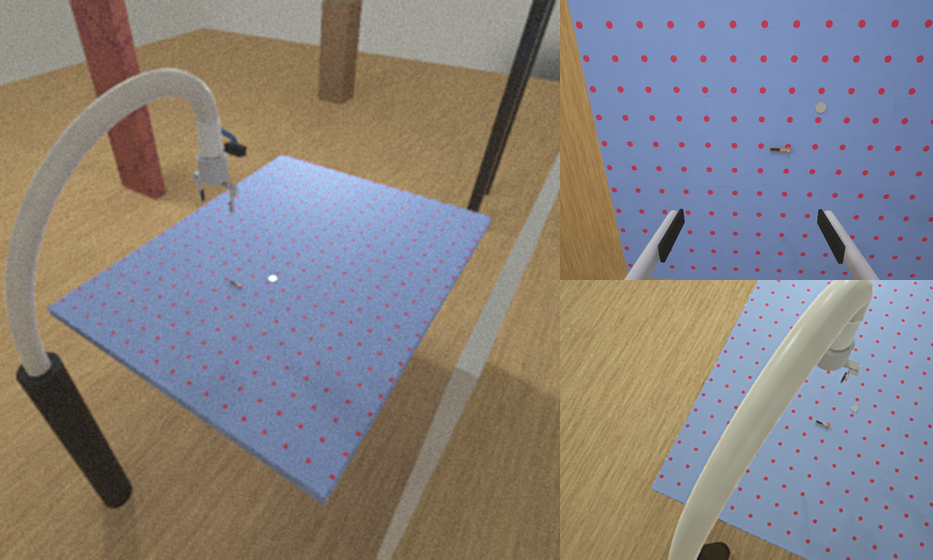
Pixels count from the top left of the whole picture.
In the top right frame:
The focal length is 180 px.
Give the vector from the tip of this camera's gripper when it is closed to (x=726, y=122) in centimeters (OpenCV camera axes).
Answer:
(-3.9, -8.1, 20.0)

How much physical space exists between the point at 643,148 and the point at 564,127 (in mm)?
1040

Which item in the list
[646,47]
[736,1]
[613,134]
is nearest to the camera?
[736,1]

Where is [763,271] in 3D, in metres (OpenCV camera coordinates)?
(0.038, 0.301, 0.402)

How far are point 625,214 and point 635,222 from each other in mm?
27

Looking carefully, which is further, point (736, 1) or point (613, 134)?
point (613, 134)

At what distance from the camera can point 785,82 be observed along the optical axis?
0.962 feet

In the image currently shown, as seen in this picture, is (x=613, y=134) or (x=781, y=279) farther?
(x=781, y=279)

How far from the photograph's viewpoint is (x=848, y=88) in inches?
11.51

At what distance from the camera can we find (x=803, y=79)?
0.291m

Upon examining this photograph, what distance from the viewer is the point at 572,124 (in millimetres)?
967

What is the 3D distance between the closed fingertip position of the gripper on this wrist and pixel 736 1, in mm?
300

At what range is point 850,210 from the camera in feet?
1.157

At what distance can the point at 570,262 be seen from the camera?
1.234m

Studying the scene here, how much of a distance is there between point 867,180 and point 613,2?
20.79 inches

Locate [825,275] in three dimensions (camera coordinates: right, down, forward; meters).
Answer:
(0.180, 0.307, 0.398)

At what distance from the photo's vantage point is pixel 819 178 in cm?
33.7

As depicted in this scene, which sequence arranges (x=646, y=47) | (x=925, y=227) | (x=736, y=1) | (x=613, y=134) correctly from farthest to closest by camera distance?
(x=925, y=227) → (x=613, y=134) → (x=646, y=47) → (x=736, y=1)

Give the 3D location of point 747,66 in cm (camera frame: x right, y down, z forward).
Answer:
(0.1, -12.1, 28.9)

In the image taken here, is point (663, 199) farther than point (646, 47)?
Yes

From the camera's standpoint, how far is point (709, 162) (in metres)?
0.336

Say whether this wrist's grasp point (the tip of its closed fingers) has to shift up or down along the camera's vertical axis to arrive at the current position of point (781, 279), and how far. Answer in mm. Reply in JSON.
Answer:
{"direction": "down", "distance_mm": 273}

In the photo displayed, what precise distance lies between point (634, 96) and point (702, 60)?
13.7 centimetres

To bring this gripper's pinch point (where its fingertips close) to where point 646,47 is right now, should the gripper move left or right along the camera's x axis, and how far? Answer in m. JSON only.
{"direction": "left", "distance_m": 0.167}

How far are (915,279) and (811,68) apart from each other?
0.520m

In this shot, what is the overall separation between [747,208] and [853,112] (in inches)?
10.54

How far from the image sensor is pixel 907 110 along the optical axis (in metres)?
0.298
